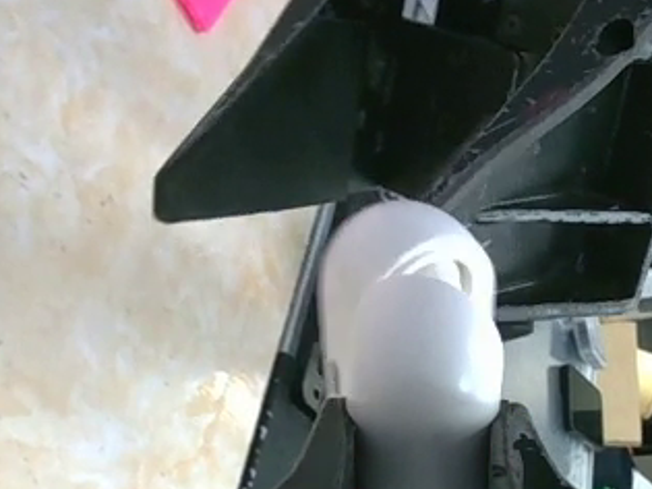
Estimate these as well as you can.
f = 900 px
Input: What distance separates pixel (491, 83) from the camera?
Output: around 23 cm
Input: Need the camera-distance difference: pixel (75, 407) minus pixel (553, 5).
Output: around 16 cm
Input: Based on this photo, what's the distance between pixel (371, 471) and pixel (125, 104)?
Output: around 34 cm
Input: Is the camera closer to pixel (224, 81) than to pixel (371, 471)?
Output: no
Input: camera to pixel (75, 83) distance pls
Output: around 41 cm
Input: Less than 90 cm between the lens and pixel (125, 104)?
Output: yes
Input: If you measured straight from pixel (75, 407) to pixel (491, 83) with a ruler, what would you get?
Output: around 23 cm
